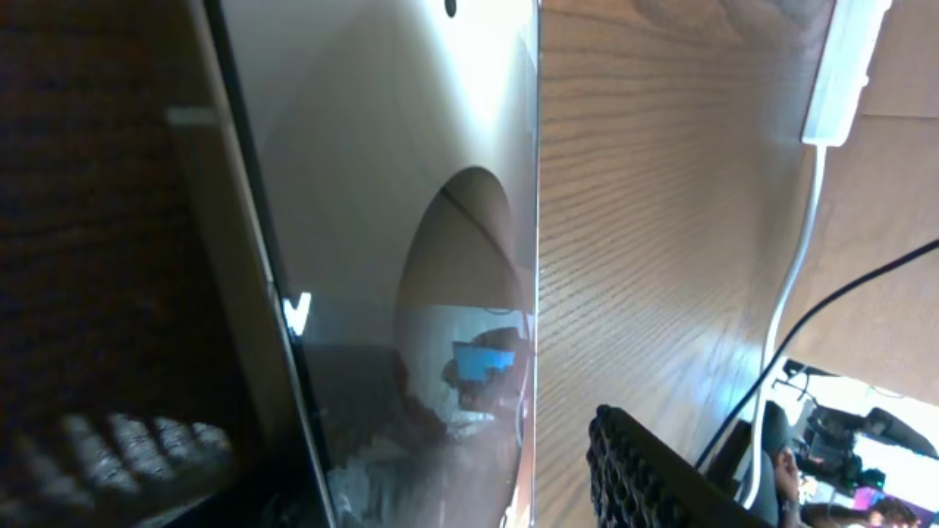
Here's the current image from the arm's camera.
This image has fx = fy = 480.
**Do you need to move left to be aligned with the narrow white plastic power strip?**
No.

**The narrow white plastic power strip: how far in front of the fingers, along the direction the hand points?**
30.6 cm.

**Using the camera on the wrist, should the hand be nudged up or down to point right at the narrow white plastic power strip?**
Up.

